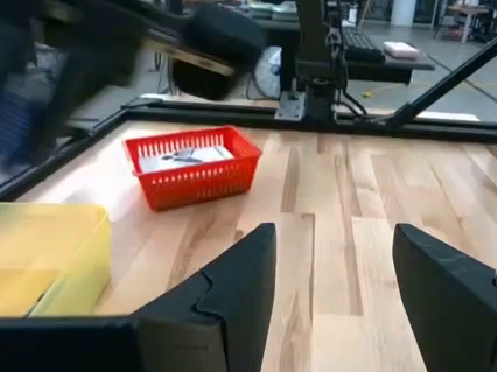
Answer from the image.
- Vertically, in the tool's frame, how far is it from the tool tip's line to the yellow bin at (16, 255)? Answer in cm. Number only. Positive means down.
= 14.0
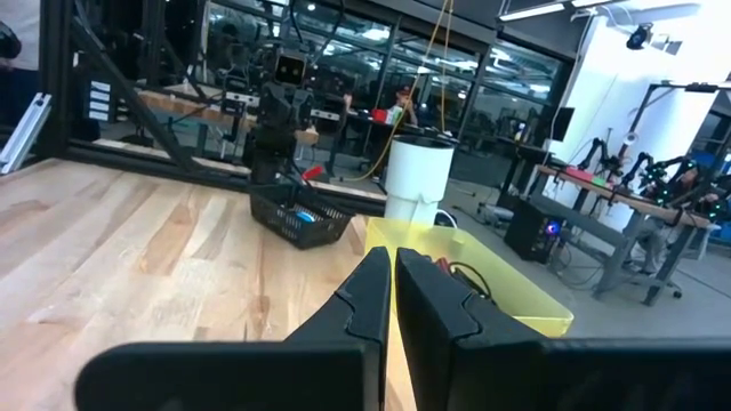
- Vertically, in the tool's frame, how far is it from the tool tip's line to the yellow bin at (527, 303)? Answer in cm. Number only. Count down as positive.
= 23.3
